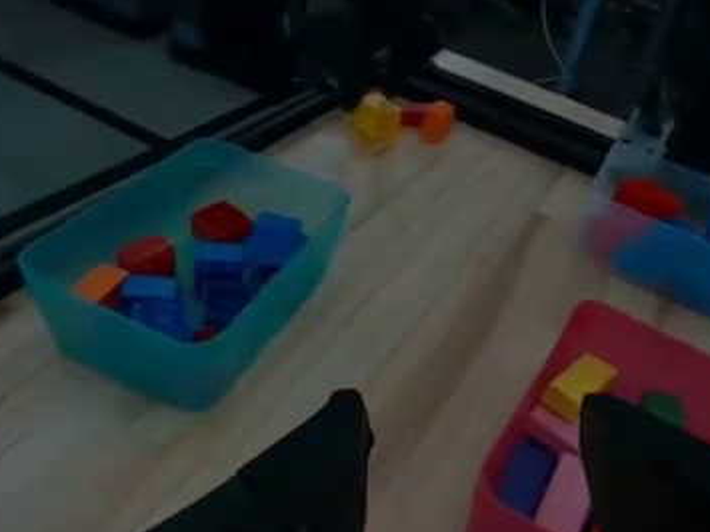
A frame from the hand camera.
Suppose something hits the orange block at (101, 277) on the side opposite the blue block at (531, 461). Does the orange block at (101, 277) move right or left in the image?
Right
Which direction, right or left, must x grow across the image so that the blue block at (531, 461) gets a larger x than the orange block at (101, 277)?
Right
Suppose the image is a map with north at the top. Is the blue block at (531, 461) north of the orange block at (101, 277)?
No
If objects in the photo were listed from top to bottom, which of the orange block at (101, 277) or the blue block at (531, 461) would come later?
The blue block
